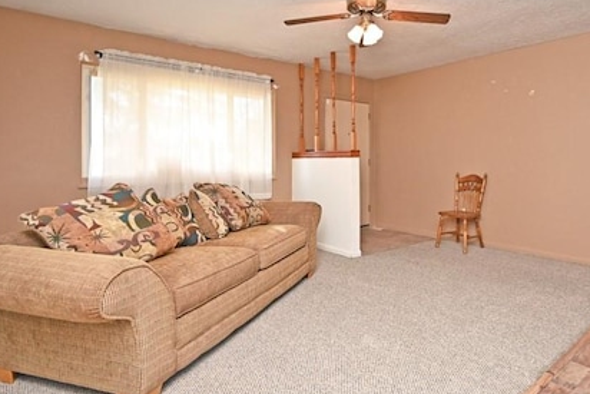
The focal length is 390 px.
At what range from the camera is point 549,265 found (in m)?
3.56

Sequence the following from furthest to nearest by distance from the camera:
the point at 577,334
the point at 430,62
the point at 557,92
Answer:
1. the point at 430,62
2. the point at 557,92
3. the point at 577,334

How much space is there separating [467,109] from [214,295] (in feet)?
12.5

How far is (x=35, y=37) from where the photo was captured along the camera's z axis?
3.51 m

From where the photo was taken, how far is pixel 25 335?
197 cm

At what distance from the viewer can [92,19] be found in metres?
3.57

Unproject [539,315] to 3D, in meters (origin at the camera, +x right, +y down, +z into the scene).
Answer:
(1.61, 0.78, 2.46)

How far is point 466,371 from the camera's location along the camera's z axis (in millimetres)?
1888

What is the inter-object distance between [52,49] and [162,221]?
2.11 metres

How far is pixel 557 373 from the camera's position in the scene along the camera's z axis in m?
1.81

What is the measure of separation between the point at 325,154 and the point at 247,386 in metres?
2.79

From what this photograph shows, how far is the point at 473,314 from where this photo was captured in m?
2.54

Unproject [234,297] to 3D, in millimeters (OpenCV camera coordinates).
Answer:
(-322, 555, 2374)

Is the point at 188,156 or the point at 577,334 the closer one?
the point at 577,334

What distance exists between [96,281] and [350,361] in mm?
1217

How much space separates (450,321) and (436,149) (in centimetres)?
306

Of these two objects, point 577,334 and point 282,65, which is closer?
point 577,334

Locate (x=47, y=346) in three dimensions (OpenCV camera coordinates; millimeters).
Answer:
(-1030, 619, 1924)

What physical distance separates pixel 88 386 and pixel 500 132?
428 centimetres

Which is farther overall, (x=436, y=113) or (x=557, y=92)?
(x=436, y=113)

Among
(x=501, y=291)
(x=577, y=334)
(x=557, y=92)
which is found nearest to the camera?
(x=577, y=334)

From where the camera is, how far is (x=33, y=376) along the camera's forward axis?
2.07m

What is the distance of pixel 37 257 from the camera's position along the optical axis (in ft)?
5.88
